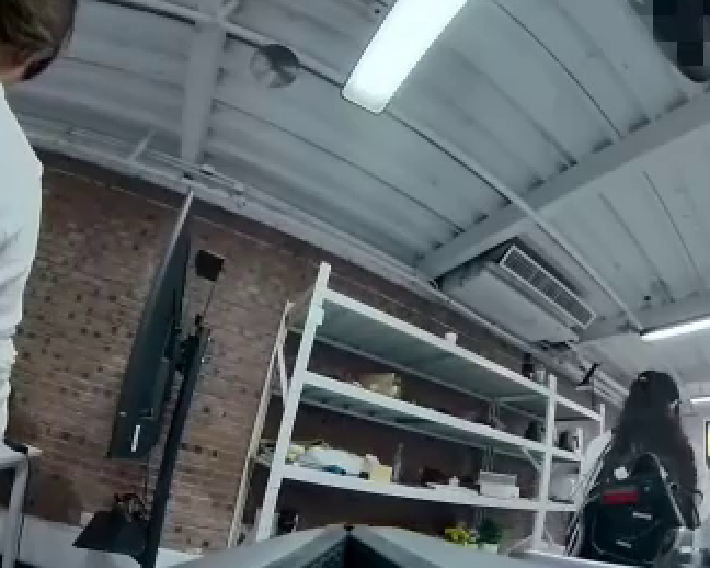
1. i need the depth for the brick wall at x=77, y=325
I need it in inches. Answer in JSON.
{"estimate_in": 60.1}
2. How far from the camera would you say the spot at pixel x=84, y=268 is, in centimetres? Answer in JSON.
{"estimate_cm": 165.6}
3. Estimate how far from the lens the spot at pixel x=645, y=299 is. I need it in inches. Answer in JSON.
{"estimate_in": 100.0}
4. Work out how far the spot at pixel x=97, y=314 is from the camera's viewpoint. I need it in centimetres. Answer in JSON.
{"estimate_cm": 160.2}
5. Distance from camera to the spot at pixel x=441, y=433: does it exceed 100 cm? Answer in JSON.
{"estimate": true}
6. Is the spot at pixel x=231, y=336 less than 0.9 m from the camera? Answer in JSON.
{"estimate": false}
